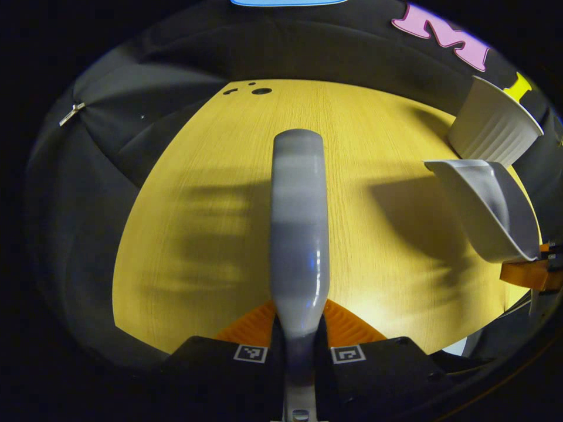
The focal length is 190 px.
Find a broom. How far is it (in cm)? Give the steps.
Pixel: (299, 223)
Edge pixels: (270, 275), (329, 275)
Apparent size = 329 - 270 = 59 px
Actual size ≈ 3.3 cm
Distance = focal length * actual size / apparent size = 190 * 3.3 / 59 = 10.6 cm
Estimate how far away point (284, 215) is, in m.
0.10
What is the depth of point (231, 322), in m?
0.16
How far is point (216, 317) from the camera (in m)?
0.16
